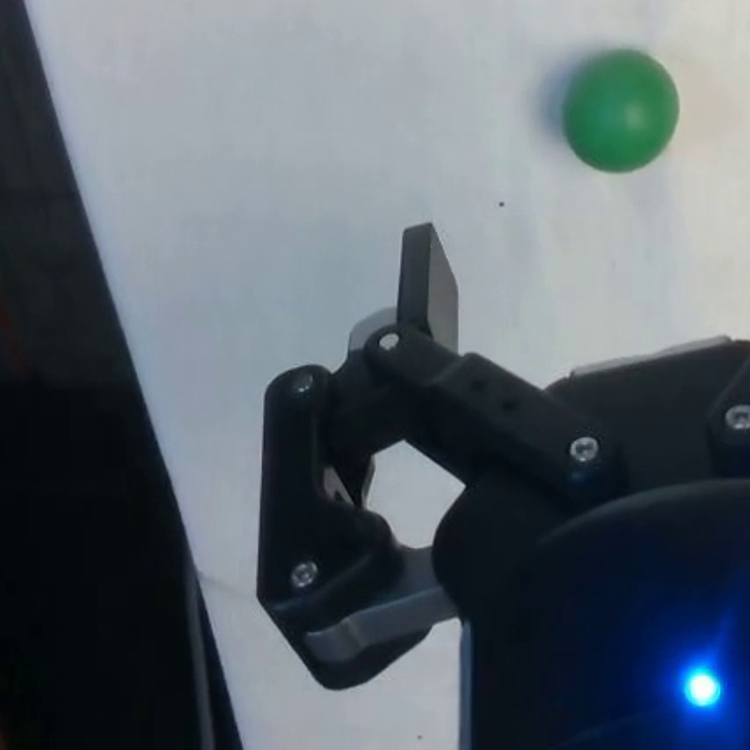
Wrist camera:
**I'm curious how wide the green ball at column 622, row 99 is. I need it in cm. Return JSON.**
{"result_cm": 4.0}

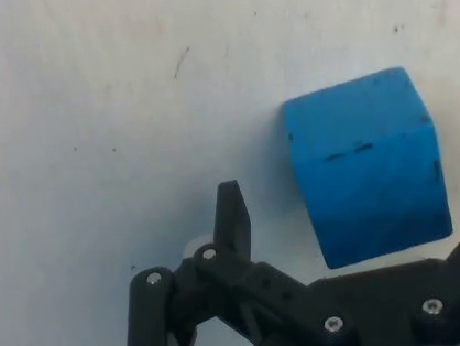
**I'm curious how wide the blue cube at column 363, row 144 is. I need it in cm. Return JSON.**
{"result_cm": 4.8}

